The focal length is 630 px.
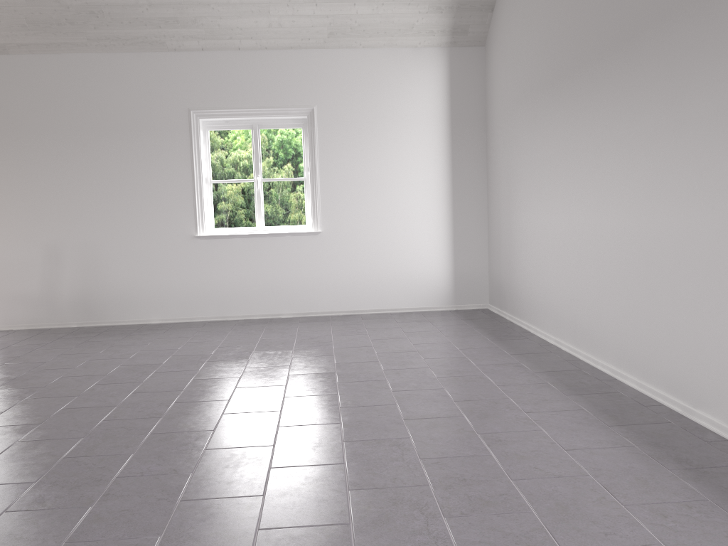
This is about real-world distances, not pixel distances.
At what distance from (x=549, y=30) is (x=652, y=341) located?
2.46 meters

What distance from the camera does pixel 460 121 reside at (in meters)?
6.34

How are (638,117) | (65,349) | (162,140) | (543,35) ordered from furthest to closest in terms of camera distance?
(162,140) > (65,349) > (543,35) > (638,117)

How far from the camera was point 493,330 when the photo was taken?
5.32m

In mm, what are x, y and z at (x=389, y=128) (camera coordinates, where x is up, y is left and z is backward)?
(1444, -259, -6292)

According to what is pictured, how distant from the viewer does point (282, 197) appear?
21.3 feet

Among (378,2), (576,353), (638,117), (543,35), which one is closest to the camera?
(638,117)

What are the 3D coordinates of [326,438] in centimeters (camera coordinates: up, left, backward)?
(-75, 17, -286)

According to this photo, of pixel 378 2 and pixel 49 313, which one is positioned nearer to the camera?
pixel 378 2

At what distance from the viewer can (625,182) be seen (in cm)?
351

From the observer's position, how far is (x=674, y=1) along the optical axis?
9.75ft

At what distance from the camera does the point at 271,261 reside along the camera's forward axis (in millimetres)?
6330

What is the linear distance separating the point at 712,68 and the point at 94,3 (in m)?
5.05

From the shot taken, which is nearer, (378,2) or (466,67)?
(378,2)

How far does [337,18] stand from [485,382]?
3.85 m

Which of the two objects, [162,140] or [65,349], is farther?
[162,140]

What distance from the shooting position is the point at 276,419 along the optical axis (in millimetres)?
3143

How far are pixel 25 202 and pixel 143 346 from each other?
7.19 ft

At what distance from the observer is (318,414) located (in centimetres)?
321

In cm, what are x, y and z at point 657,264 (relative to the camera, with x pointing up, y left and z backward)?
(5, -150, -322)

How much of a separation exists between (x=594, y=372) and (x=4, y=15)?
18.8ft

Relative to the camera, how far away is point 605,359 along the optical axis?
152 inches

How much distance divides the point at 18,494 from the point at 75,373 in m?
2.02
